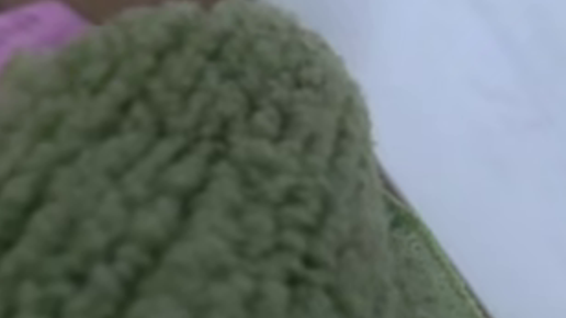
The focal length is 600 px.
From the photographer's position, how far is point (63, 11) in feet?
0.70

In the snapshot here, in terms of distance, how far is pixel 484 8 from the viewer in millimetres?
298

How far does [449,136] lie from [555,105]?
6.4cm

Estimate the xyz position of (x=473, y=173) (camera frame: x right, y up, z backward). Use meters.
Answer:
(0.116, -0.009, -0.359)

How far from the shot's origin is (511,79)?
12.32 inches

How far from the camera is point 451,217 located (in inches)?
15.20

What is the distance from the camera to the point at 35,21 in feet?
0.67

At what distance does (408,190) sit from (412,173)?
14 millimetres

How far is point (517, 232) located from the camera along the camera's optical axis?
36.9cm

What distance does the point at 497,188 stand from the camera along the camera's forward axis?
0.36 m

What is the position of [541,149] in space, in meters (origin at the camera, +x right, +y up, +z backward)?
(0.145, 0.005, -0.328)

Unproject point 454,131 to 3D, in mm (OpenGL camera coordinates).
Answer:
(101, 16, -348)

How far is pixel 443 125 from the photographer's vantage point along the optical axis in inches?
13.77

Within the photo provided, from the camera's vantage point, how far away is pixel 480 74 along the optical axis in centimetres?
31.9
